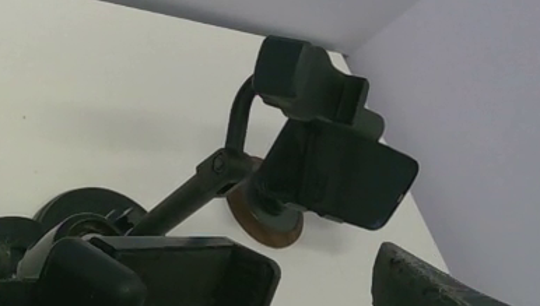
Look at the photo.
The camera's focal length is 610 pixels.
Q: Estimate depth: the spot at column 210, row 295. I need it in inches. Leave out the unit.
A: 6.7
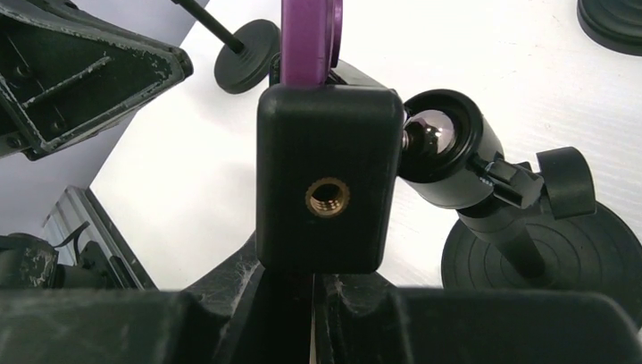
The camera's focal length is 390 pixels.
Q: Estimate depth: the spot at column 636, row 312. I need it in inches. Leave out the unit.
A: 8.5
